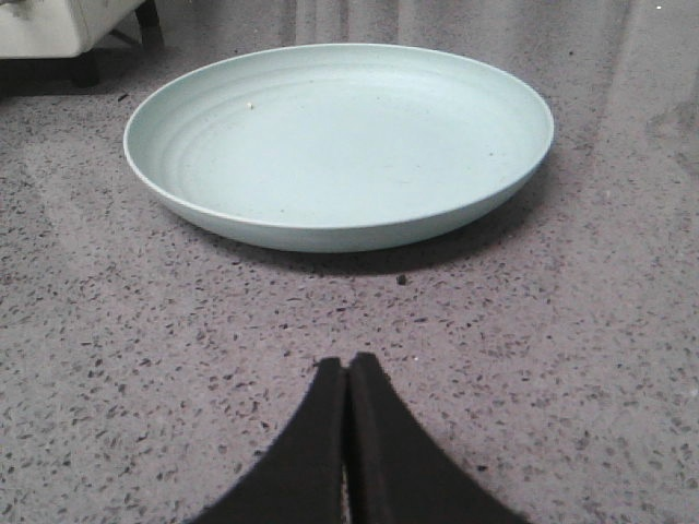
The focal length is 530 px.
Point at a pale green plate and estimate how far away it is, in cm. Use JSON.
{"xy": [338, 141], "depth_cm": 28.5}
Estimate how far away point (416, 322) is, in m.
0.184
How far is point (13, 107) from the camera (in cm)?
33.9
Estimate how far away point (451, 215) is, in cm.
19.0
